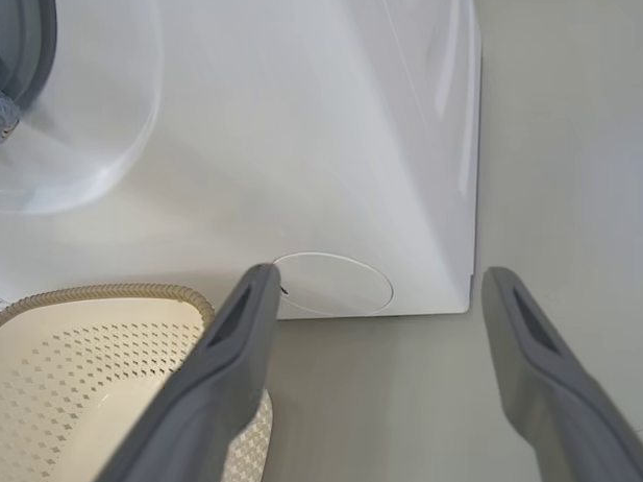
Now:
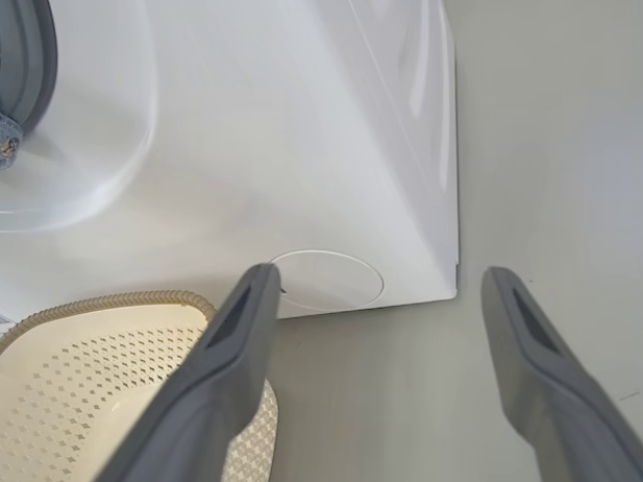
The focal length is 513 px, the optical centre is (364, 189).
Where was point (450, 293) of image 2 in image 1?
[463, 306]
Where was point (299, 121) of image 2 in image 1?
[315, 116]
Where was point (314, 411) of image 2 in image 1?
[310, 420]
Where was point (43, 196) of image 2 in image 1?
[39, 177]
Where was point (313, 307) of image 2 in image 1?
[315, 310]
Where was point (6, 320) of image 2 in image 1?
[0, 301]
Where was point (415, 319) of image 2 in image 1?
[422, 330]
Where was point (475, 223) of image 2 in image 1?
[492, 233]
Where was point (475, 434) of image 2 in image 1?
[480, 460]
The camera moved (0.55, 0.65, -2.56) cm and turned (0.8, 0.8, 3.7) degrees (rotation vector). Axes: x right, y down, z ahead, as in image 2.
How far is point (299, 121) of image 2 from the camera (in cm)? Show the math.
Match in image 1: (315, 116)
Lens distortion: small
Without the rotation = (315, 116) rotated by (-0.8, -0.8, -3.7) degrees = (303, 127)
Shift in y = 127 − 121 = 6 px, too small to triangulate
Estimated depth ≈ 29.5 cm
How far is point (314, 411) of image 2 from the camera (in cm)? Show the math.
Match in image 1: (310, 420)
Lens distortion: small
Without the rotation = (310, 420) rotated by (-0.8, -0.8, -3.7) degrees = (318, 432)
Shift in y = 432 − 411 = 21 px
Pixels from centre = 432 − 189 = 243 px
Depth = (focal length × move down − pixels from centre × move ahead) ÷ shift = (513 × 0.65 − 243 × (-2.56)) ÷ 21 = (333.45 − (-622.08)) ÷ 21 = 955.53 ÷ 21 = 45.5 cm
